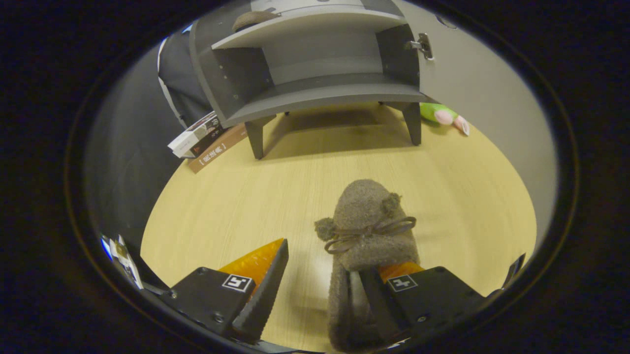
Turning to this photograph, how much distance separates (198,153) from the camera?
0.150 metres

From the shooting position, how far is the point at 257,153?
139mm

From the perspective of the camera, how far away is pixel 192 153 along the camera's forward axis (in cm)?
14.3

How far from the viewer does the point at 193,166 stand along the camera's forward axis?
5.94 inches

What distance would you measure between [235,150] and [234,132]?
0.090ft

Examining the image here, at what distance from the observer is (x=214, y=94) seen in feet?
0.258

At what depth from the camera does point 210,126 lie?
15.3 cm

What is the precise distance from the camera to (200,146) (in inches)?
5.88

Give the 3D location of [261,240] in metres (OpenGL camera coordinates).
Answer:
(-0.035, -0.040, -0.088)

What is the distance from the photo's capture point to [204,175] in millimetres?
149

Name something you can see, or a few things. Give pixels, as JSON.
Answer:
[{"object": "wooden table", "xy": [246, 196]}]

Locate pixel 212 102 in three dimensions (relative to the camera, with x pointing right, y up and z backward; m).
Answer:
(-0.076, 0.066, -0.082)
